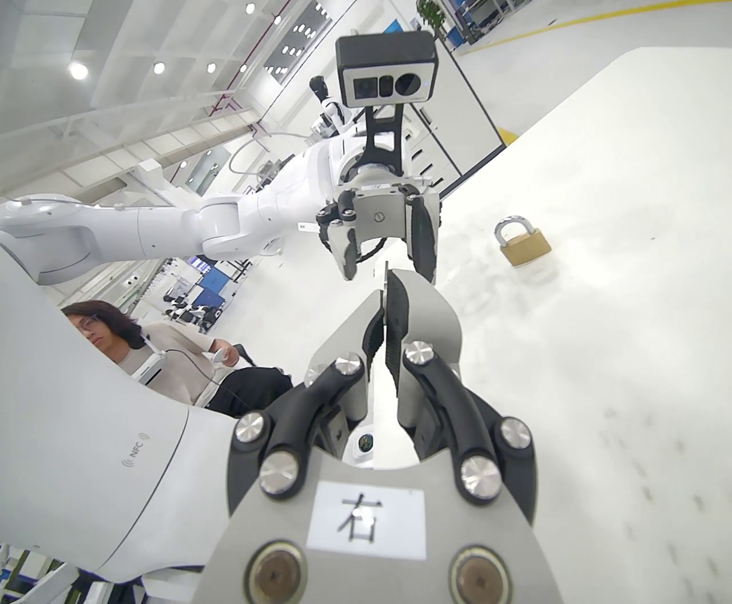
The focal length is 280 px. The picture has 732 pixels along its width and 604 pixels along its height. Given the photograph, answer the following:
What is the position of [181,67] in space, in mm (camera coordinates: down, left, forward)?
(-3566, 3140, 4122)

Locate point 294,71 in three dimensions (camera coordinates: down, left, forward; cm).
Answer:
(-431.1, 158.2, 530.5)

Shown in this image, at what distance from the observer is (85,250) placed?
38.2 centimetres

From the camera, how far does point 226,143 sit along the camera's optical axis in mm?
5496

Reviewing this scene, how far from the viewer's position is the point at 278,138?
227.41 inches

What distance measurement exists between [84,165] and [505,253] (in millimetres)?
5610

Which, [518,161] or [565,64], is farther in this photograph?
[565,64]

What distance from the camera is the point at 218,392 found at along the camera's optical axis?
107.4cm

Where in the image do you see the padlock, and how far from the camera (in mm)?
(523, 241), 298 mm

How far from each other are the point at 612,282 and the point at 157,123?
21.434 ft

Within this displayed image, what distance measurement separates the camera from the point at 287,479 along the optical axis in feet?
0.175

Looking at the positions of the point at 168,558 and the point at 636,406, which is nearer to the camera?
the point at 636,406

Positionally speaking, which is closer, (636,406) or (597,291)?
(636,406)

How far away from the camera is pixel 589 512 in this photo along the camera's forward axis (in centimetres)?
15.4

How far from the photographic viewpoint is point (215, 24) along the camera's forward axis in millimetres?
3982

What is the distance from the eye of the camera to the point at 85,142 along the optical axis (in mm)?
3455

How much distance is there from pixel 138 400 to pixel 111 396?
32 millimetres

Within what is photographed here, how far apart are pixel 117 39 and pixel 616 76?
4971 millimetres
